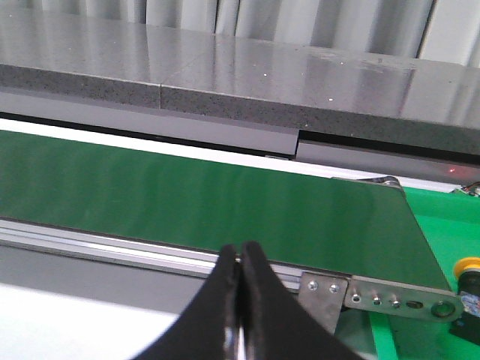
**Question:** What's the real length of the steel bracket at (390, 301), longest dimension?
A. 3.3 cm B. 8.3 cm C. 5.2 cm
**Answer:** B. 8.3 cm

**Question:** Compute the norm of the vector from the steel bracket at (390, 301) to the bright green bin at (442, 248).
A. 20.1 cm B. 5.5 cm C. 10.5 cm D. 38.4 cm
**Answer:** A. 20.1 cm

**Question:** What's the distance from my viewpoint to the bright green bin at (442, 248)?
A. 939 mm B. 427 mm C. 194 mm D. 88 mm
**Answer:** B. 427 mm

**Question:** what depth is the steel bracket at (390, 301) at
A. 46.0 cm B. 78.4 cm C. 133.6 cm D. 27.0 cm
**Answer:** D. 27.0 cm

